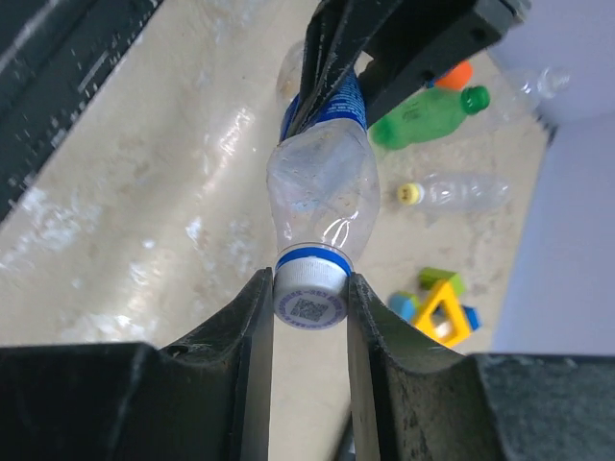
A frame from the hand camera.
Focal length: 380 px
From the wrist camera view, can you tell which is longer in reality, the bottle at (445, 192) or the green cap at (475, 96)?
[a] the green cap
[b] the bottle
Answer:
b
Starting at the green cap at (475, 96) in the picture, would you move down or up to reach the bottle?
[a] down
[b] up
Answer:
a
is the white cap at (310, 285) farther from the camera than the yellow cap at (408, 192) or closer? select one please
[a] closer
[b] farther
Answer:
a
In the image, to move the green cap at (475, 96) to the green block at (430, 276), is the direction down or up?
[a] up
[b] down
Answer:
b
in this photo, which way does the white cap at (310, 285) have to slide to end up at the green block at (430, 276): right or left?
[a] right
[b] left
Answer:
a
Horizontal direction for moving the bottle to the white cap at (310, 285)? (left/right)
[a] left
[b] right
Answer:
a
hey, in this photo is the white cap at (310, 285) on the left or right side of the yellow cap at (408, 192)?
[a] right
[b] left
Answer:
b
